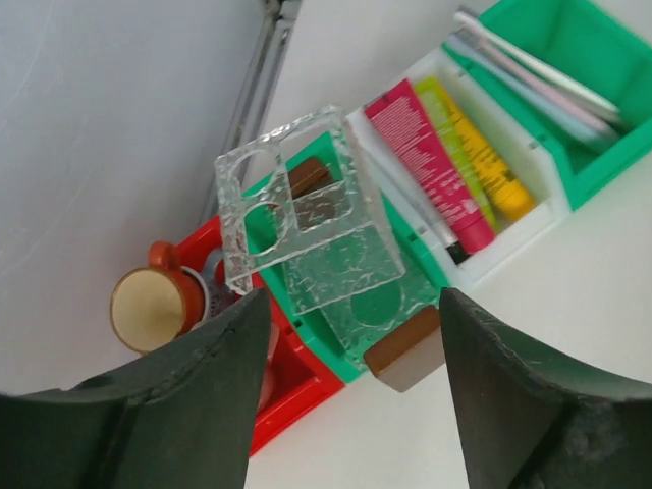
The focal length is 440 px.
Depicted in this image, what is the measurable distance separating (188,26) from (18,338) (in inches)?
12.88

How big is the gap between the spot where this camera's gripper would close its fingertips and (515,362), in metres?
0.073

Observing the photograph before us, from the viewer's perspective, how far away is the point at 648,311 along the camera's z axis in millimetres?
347

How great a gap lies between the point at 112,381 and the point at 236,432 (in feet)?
0.111

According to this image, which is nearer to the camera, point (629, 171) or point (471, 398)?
point (471, 398)

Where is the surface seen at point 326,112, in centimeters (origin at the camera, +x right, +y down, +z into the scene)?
(0.1, -8.9, 29.5)

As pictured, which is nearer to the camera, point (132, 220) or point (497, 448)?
point (497, 448)

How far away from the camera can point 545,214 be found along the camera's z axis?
35.3 centimetres

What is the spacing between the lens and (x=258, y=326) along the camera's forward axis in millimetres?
119

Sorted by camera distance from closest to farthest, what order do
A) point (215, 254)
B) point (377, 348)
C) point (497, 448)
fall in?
point (497, 448) < point (377, 348) < point (215, 254)

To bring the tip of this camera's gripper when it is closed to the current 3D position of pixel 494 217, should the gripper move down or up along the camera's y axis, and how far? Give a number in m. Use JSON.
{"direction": "up", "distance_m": 0.042}

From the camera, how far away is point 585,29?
1.197ft

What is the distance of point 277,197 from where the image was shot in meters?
0.282

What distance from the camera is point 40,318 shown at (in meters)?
0.363

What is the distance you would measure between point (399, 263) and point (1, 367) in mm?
303

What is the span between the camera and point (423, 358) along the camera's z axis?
292 millimetres

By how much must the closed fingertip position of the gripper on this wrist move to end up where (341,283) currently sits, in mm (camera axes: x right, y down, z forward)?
(2, 11, 176)

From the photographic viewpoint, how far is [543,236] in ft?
1.262

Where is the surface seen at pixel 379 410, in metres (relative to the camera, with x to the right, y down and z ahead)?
(0.048, 0.147, 0.385)

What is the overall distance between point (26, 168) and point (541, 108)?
41.3cm

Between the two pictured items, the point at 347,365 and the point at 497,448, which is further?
the point at 347,365

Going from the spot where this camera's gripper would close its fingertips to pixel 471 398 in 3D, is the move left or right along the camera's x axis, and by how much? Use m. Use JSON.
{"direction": "right", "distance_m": 0.023}

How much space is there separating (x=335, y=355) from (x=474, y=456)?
10.40 inches

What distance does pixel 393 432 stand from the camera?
378 millimetres

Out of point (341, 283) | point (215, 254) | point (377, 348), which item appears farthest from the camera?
point (215, 254)

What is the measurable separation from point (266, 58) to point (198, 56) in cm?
10.5

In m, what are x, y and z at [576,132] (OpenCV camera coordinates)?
(0.225, -0.100, 0.375)
